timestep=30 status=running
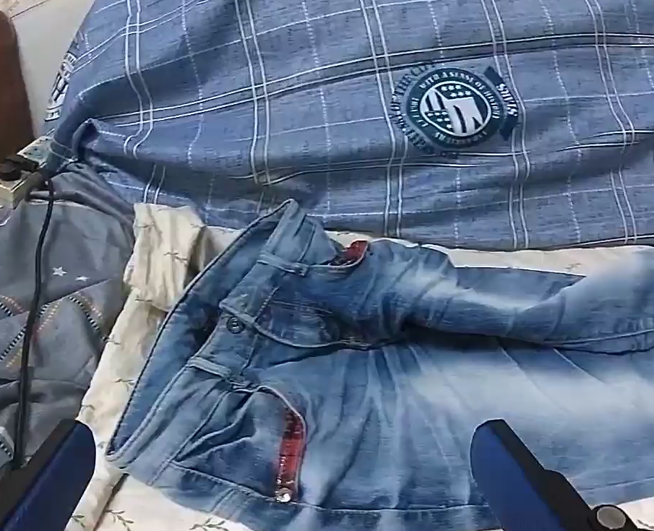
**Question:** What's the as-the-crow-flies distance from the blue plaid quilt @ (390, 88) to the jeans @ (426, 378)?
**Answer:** 0.356m

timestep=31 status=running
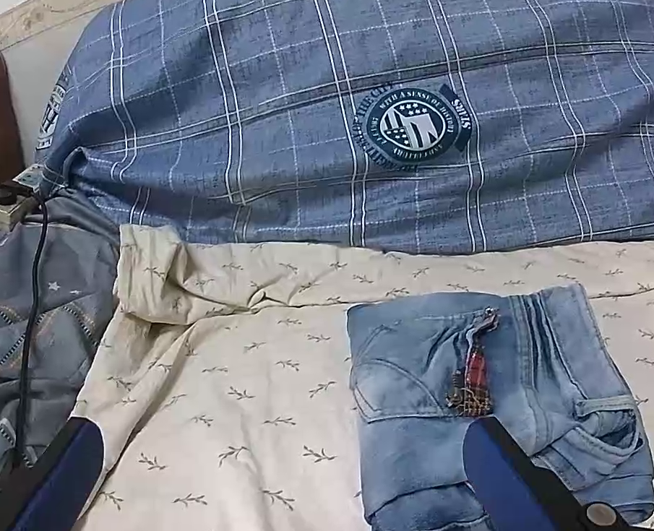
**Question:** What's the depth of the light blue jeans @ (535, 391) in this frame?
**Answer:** 0.280m

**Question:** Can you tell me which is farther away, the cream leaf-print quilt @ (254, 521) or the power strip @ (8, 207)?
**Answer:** The power strip

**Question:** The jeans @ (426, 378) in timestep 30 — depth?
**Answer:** 0.338m

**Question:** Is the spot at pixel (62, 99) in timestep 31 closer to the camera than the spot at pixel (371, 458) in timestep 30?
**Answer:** No

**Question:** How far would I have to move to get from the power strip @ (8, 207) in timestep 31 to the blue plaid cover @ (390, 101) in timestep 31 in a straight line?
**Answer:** 0.558m

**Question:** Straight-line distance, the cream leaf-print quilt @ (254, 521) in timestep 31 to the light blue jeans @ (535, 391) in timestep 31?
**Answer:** 0.216m

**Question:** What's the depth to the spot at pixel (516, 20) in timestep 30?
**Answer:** 0.473m

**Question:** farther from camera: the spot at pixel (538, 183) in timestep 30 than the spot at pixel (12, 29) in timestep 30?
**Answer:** No

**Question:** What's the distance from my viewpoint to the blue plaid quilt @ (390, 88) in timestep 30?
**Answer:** 0.516m

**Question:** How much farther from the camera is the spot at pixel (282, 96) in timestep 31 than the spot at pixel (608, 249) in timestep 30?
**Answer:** 0.099m

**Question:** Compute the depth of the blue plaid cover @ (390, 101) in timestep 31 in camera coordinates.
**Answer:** 0.569m

